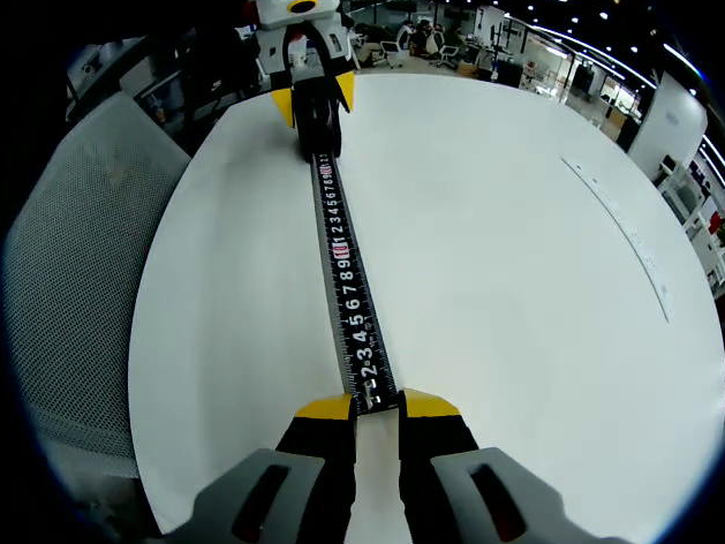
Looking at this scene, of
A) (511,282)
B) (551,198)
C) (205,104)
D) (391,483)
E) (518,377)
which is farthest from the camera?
(205,104)

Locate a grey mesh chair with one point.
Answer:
(84,262)

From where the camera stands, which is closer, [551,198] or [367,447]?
[367,447]

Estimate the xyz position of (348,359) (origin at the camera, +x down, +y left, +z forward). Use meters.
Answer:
(0.047, 0.008, 0.126)

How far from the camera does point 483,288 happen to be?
0.157 meters

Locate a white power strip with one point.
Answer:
(620, 233)

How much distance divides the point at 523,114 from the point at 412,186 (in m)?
0.431

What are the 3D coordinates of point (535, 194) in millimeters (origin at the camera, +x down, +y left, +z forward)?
(-89, -191, 212)

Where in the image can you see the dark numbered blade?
(344, 291)

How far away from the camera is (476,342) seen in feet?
0.450

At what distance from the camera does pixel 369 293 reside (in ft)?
0.468

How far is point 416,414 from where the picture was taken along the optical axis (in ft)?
0.275

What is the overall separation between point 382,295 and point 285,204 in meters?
0.125

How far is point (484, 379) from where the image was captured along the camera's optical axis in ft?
0.408

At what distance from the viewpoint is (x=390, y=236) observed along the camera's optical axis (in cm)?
18.3

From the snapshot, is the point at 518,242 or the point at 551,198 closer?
the point at 518,242

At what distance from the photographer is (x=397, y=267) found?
169mm

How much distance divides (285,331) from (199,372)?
0.240 feet

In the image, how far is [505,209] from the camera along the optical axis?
0.198 metres

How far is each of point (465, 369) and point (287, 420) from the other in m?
0.110
